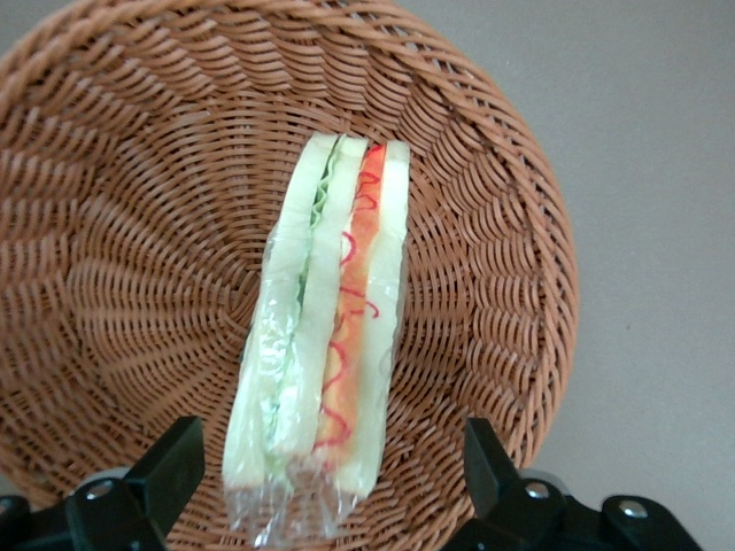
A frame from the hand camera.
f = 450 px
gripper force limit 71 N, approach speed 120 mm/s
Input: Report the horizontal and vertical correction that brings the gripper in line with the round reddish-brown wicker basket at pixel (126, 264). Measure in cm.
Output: left: 11.6, then up: 4.9
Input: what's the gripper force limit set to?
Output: The gripper force limit is 71 N.
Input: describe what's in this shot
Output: A plastic-wrapped toy-like sandwich lies in a round brown wicker basket on a grey surface, with two black gripper fingers at the bottom edge.
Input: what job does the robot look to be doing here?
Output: picking or placing food
